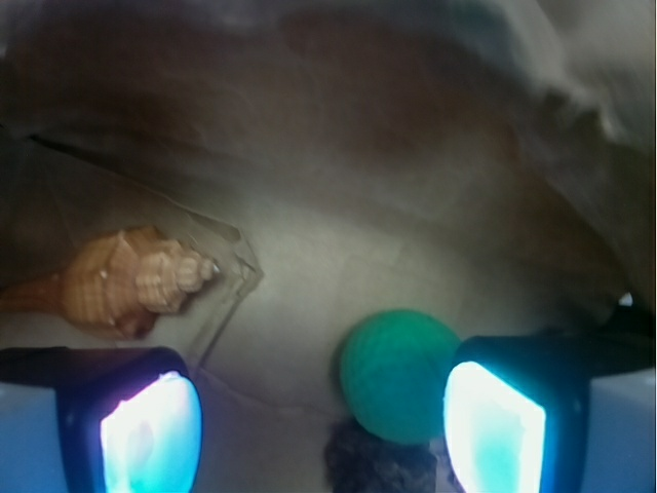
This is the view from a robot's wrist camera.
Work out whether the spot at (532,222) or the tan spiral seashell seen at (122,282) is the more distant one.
spot at (532,222)
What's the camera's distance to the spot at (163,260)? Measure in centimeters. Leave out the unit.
9.7
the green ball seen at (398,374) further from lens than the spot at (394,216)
no
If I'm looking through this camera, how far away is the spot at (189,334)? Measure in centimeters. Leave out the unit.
11.7
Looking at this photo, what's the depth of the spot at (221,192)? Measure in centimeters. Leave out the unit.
12.2
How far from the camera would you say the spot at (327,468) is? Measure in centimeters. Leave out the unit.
11.8
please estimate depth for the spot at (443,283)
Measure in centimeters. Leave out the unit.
13.1
